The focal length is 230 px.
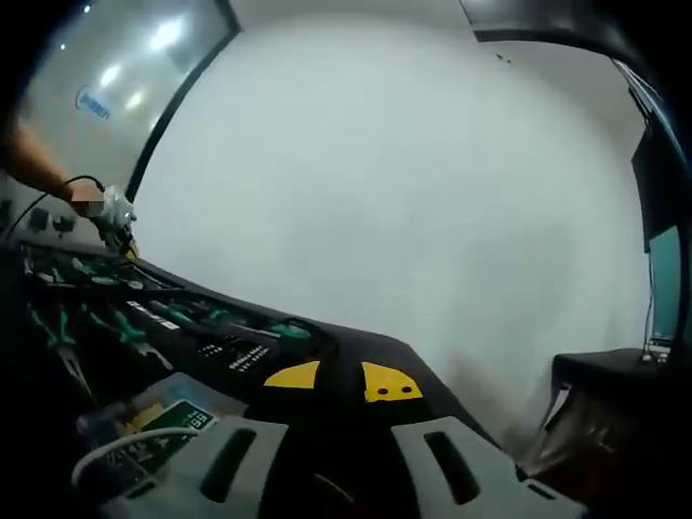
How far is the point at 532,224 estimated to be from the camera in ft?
1.968

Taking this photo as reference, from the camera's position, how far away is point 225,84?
2.437ft

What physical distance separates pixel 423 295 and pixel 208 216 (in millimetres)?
735

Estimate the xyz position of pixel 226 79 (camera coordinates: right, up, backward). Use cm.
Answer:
(-57.5, 87.9, -74.8)

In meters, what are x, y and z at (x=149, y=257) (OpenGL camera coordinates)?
(-0.791, 0.003, -0.683)

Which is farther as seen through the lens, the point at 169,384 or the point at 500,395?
the point at 500,395

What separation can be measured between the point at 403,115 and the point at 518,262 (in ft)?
2.083

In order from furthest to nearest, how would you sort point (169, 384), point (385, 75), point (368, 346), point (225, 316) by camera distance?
point (385, 75) > point (368, 346) > point (225, 316) > point (169, 384)

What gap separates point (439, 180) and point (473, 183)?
12.3 centimetres

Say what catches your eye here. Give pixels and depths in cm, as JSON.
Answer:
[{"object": "white wall", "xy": [411, 185], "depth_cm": 64.1}]

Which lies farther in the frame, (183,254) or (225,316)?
(183,254)

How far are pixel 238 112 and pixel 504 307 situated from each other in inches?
47.38

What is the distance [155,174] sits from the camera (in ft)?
2.363

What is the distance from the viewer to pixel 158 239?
27.02 inches

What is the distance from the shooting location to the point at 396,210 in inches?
25.09

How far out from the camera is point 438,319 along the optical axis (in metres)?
0.601

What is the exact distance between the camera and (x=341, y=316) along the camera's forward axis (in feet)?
2.038

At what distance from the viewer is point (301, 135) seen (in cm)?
68.0
